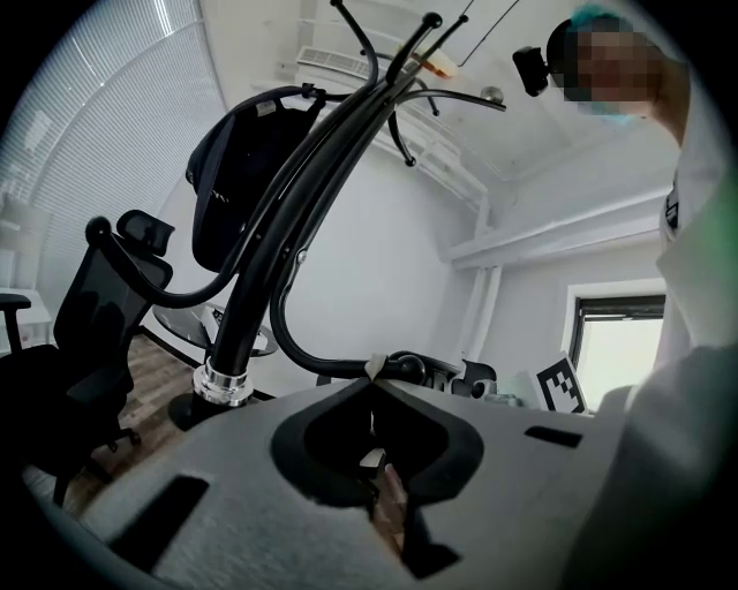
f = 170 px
Query: Please compute the straight-line distance between the spot at 231,172 and the spot at 361,301. I need it in m. Answer in JSON.
Result: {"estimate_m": 1.45}
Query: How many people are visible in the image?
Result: One person.
Query: Say how far the spot at 449,178 is from the spot at 407,172. I need it in m. Answer in JSON.
Result: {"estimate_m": 0.51}
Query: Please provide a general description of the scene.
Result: The image shows a wide, distorted view of a bright room with white walls, a wood-look floor and a window. A black coat rack with curved hooks stands near the center, with a dark bag on it and a black office chair to the left. A person whose face is blurred leans in at the upper right, and the grey and black gripper occupies the foreground.
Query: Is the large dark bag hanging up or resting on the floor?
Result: Hanging up.
Query: How much larger is the depth of the spot at 449,178 than that of the spot at 231,172? I need it in m. Answer in JSON.
Result: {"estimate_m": 1.44}
